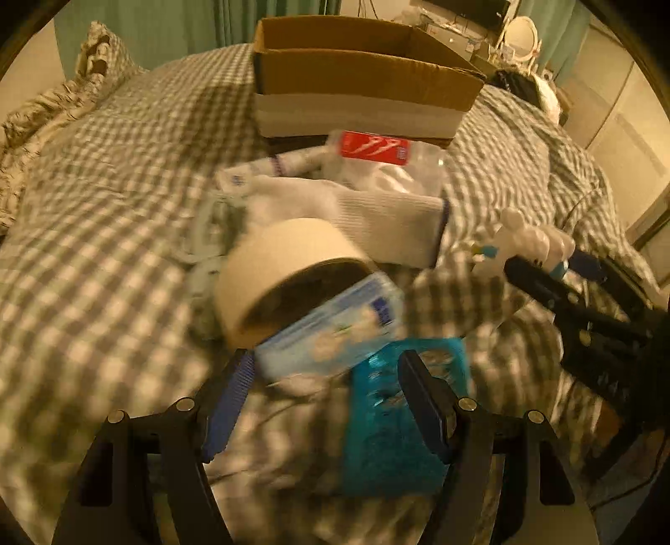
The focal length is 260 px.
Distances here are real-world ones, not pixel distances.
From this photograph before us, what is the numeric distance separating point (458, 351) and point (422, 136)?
0.217 m

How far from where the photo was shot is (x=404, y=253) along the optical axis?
0.155 metres

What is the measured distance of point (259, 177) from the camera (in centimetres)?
15.7

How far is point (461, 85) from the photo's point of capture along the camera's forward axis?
158mm

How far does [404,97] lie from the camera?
17.5 centimetres

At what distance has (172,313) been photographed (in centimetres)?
13.2

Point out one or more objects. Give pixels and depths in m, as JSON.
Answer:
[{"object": "red label", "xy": [377, 151], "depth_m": 0.161}, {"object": "white sock", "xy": [377, 218], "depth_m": 0.142}, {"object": "open cardboard box", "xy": [360, 71], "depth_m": 0.148}, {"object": "light blue tissue pack", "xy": [331, 331], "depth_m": 0.115}, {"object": "teal packet", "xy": [398, 424], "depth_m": 0.115}]

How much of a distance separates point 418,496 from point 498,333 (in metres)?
0.121

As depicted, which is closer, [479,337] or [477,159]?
[479,337]

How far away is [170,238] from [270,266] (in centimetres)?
10.8

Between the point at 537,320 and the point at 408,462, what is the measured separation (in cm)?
14.9

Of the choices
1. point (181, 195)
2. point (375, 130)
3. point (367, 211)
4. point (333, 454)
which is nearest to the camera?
point (333, 454)

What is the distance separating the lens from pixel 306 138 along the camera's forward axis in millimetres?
214

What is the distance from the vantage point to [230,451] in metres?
0.096

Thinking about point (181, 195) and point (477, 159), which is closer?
point (181, 195)

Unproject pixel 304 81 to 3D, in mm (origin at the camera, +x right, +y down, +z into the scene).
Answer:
(-16, -159, 153)

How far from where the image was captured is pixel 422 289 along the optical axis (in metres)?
0.174

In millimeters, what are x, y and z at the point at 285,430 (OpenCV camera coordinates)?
(-21, 75, 119)
